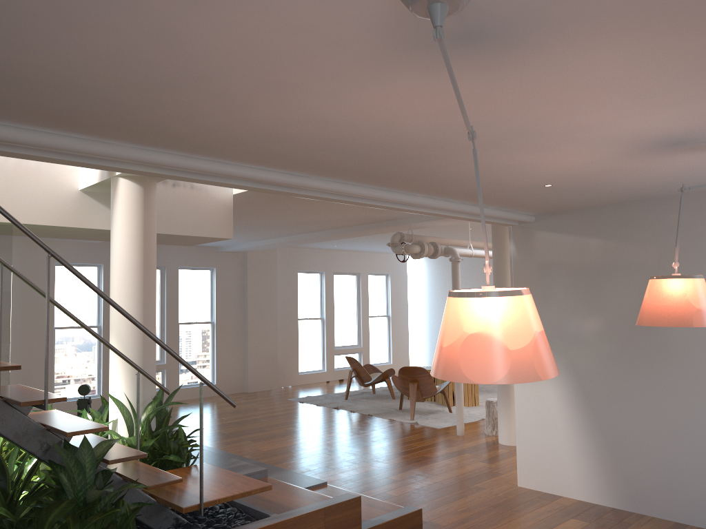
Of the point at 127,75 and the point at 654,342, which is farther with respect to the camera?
the point at 654,342

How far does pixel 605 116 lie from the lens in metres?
2.50

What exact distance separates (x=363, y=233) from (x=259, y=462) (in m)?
4.03

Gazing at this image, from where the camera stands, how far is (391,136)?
9.00 ft

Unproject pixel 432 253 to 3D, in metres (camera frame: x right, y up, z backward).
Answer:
(0.97, 0.14, -7.45)

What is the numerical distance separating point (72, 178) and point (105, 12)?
12.5ft

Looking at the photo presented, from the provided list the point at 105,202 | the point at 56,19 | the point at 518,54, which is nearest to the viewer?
the point at 56,19

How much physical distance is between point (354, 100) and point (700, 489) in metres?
3.83

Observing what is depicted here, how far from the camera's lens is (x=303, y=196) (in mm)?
3786

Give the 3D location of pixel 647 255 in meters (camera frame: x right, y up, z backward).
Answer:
(2.21, 0.06, -4.59)

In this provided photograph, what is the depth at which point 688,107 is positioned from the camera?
94.7 inches

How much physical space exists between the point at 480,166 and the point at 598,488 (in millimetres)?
2968

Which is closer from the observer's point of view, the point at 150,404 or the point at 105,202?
the point at 150,404

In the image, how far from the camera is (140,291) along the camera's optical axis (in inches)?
176

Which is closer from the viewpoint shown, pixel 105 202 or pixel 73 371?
pixel 105 202

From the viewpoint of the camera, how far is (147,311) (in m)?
4.50

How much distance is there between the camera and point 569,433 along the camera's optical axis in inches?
196

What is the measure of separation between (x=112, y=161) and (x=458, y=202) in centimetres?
254

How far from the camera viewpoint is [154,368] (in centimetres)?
455

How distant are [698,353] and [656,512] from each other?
122cm

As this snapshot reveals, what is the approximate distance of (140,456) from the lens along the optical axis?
10.2 feet

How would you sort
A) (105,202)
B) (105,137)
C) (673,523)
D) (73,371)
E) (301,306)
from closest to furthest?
(105,137), (673,523), (105,202), (73,371), (301,306)

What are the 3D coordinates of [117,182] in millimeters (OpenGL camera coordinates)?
(-1731, 601, -4496)
